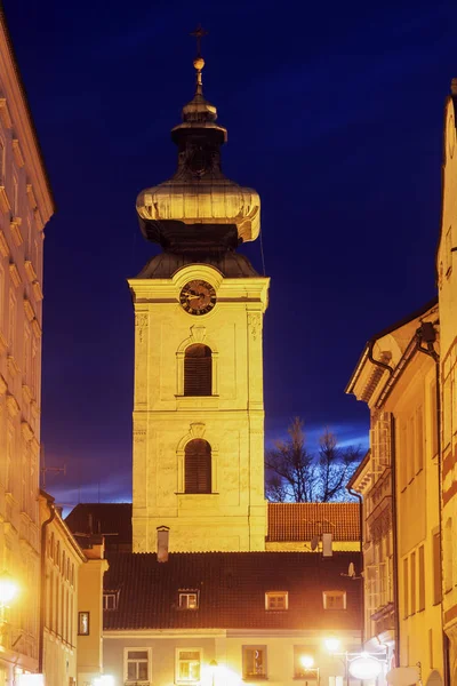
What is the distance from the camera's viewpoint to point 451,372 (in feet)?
87.0

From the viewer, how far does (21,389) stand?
34.8m

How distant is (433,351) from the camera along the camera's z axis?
29.2m

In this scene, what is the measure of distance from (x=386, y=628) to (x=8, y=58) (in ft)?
64.9

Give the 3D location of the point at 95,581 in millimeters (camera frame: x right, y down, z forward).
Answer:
(-5176, 9264, 63062)

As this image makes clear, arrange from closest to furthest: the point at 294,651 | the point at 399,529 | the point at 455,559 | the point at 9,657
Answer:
the point at 455,559 → the point at 9,657 → the point at 399,529 → the point at 294,651

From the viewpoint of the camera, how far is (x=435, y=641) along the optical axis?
31125 mm

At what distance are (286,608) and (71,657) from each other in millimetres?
18564

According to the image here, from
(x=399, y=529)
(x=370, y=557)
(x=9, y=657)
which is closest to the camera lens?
(x=9, y=657)

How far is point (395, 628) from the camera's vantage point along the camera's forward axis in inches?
1535

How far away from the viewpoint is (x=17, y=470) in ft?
112

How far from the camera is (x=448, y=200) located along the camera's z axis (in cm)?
2706

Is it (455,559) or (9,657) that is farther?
(9,657)

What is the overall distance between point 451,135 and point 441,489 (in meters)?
6.43

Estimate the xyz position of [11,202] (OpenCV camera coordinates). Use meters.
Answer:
(-4.33, -2.80, 32.41)

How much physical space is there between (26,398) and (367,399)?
641 inches

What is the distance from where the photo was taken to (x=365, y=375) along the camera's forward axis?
47.5 metres

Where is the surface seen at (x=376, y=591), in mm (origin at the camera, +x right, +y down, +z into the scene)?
(4288, 7202, 47000)

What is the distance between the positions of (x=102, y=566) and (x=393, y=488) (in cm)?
2722

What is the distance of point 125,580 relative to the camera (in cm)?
7425

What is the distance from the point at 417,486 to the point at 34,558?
1037 cm

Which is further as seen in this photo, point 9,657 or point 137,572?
point 137,572

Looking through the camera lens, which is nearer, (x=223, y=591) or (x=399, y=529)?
(x=399, y=529)
